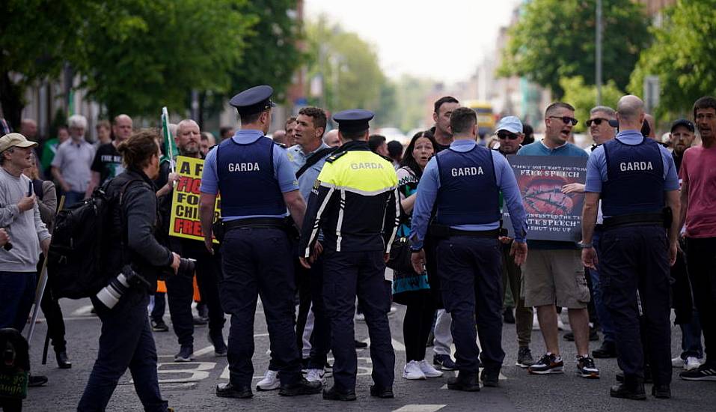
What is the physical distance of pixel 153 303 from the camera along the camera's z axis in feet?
81.5

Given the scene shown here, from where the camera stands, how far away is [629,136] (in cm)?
1590

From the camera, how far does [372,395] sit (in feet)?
52.6

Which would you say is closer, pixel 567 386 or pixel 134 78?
pixel 567 386

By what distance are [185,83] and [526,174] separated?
39.7 m

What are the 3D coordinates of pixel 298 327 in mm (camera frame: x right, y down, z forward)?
(-466, 947, 17804)

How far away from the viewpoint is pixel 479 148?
1638 cm

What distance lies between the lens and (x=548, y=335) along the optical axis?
58.7 feet

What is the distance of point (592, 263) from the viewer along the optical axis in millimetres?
16407

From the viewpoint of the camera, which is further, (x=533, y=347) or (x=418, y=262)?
(x=533, y=347)

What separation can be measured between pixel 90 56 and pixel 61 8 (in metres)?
13.4

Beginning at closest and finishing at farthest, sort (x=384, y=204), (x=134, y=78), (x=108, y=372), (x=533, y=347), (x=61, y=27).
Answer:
(x=108, y=372)
(x=384, y=204)
(x=533, y=347)
(x=61, y=27)
(x=134, y=78)

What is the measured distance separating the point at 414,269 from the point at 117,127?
10419 millimetres

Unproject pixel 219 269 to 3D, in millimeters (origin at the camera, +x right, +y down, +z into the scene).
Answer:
(-1219, 557, 20118)

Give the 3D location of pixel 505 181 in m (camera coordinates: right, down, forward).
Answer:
(1.05, -0.17, 16.32)

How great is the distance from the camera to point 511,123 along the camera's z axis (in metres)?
19.5

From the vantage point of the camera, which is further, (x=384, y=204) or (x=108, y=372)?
(x=384, y=204)

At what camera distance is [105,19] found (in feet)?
133

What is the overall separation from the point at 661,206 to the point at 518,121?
3895 mm

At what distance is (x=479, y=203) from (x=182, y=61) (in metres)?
39.3

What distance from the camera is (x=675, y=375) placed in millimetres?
17804

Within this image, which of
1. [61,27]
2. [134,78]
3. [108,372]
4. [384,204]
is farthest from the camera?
[134,78]

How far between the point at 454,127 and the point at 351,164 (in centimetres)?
111
